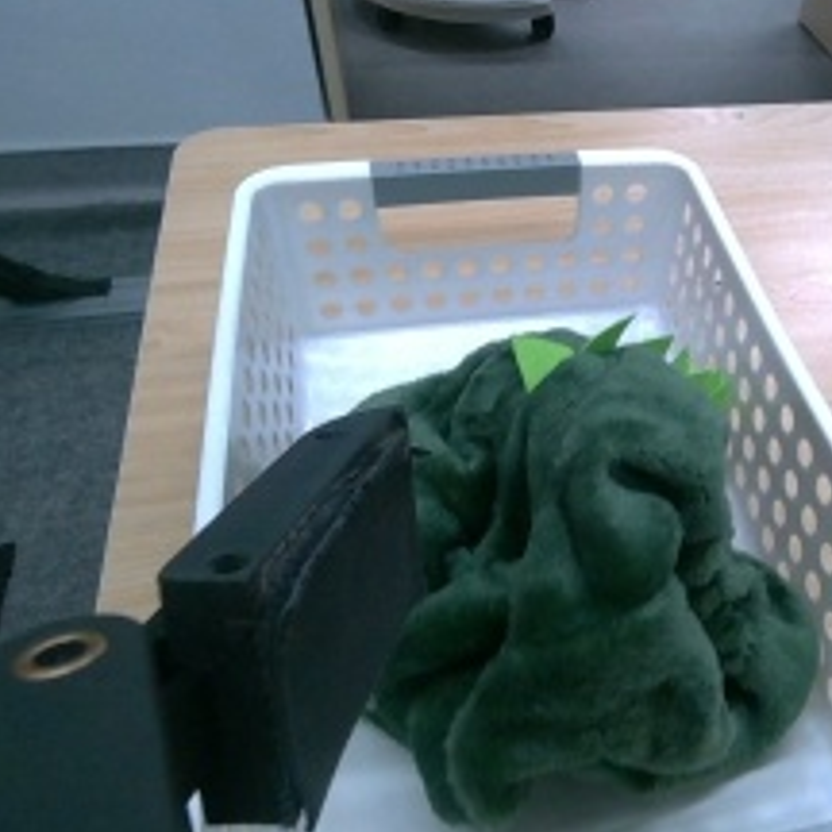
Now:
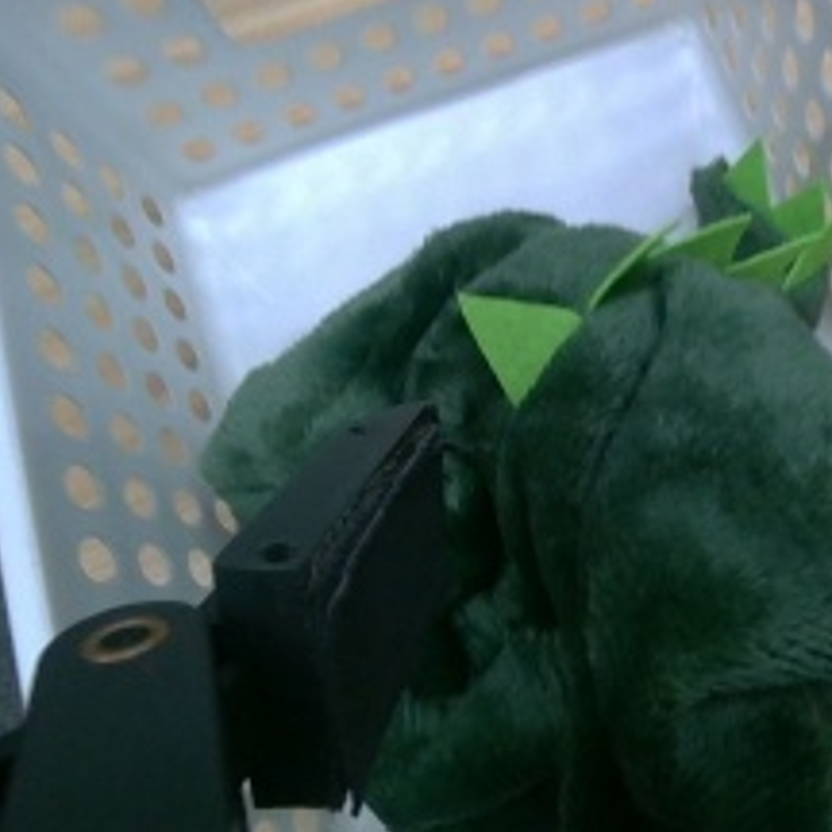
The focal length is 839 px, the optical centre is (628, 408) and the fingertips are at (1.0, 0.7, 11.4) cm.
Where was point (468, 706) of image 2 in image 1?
[438, 595]
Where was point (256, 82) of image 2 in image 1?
[385, 274]
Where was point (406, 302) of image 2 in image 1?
[459, 373]
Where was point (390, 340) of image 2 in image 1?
[444, 395]
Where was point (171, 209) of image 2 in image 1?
[298, 342]
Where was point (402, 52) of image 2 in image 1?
[477, 280]
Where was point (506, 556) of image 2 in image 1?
[494, 512]
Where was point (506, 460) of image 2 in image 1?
[518, 422]
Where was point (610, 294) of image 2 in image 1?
[592, 348]
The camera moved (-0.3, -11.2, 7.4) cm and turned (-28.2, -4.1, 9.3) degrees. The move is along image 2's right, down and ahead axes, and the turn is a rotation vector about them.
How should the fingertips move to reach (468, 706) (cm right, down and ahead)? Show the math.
Match in image 1: (438, 595)
Lens distortion: small
With the camera's turn undone = (438, 595) rotated by (28.2, 4.1, -9.3) degrees = (499, 199)
Disparity in y = 199 − 706 = -507 px
Pixels from centre = 199 − 408 = -209 px
Depth = (focal length × move down − pixels from centre × move ahead) ÷ disparity = (839 × (-11.2) − (-209) × 7.4) ÷ (-507) = (-9396.8 − (-1546.6)) ÷ (-507) = -7850.2 ÷ (-507) = 15.5 cm
Right of the camera = (x − centre x) × depth ÷ focal length = (468 − 628) × 15.5 ÷ 839 = -3.0 cm
Down from the camera = (y − centre y) × depth ÷ focal length = (706 − 408) × 15.5 ÷ 839 = 5.5 cm
From the fingertips = (right, down, depth) − fingertips = (-3.0, 5.5, 15.5) − (1.0, 0.7, 11.4) = (-4.0, 4.8, 4.1) cm
Would closing now pinch that exact spot? no
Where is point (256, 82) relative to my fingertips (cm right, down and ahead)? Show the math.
Match in image 1: (385, 274)
Lens distortion: small
With the camera's turn undone = (385, 274) rotated by (28.2, 4.1, -9.3) degrees = (344, -169)
Disparity in y = -169 − 82 = -251 px
Pixels from centre = -169 − 408 = -577 px
Depth = (focal length × move down − pixels from centre × move ahead) ÷ disparity = (839 × (-11.2) − (-577) × 7.4) ÷ (-251) = (-9396.8 − (-4269.8)) ÷ (-251) = -5127 ÷ (-251) = 20.4 cm
Right of the camera = (x − centre x) × depth ÷ focal length = (256 − 628) × 20.4 ÷ 839 = -9.0 cm
Down from the camera = (y − centre y) × depth ÷ focal length = (82 − 408) × 20.4 ÷ 839 = -7.9 cm
From the fingertips = (right, down, depth) − fingertips = (-9.0, -7.9, 20.4) − (1.0, 0.7, 11.4) = (-10.0, -8.6, 9.0) cm
Would closing now pinch that exact spot? no
